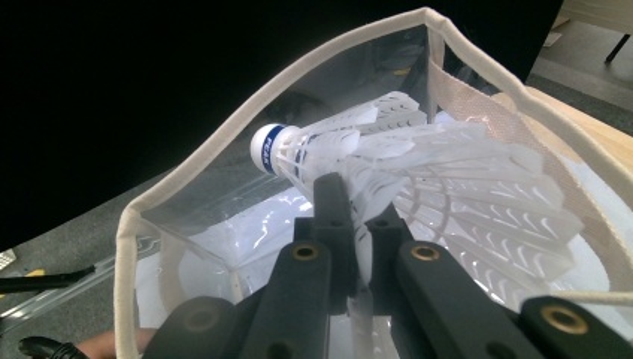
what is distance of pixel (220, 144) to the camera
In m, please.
Somewhere near 0.17 meters.
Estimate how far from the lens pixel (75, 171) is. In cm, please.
Approximately 102 centimeters.
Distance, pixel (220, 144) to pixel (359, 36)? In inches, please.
Around 4 inches, point to point.
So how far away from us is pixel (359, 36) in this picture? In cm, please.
I'd say 21 centimeters.
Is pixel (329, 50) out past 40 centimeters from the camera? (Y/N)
N.
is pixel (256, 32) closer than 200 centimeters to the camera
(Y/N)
Y.
